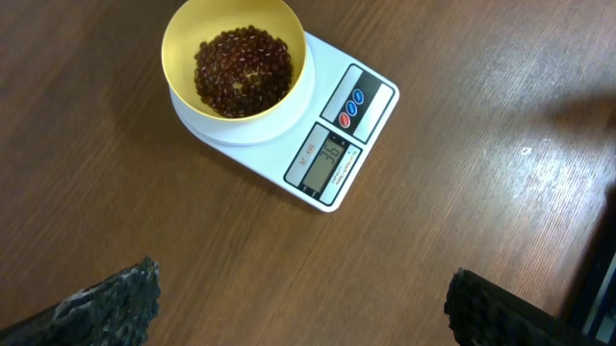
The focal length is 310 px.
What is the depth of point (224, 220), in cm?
32.2
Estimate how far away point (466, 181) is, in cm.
33.2
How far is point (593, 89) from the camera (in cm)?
34.9
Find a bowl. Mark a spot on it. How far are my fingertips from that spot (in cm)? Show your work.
Where the fingertips would meet: at (305, 284), depth: about 9.5 cm
Bowl: at (206, 17), depth: about 28.1 cm
Ahead = object depth - fingertip depth = 28.1 - 9.5 = 18.6 cm
Right of the fingertips: about -9.2 cm
Down from the fingertips: about -17.5 cm
Total distance = sqrt(ahead^2 + right^2 + down^2) = sqrt(18.6^2 + (-9.2)^2 + (-17.5)^2) = 27.1 cm
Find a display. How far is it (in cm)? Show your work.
Position in the image: (330, 153)
Edge pixels: (311, 188), (336, 143)
Apparent size = sqrt((336 - 311)^2 + (188 - 143)^2) = 51 px
True size: about 5.1 cm
Depth = focal length * true size / apparent size = 310 * 5.1 / 51 = 31.0 cm
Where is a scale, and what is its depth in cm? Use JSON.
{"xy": [304, 145], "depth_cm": 31.1}
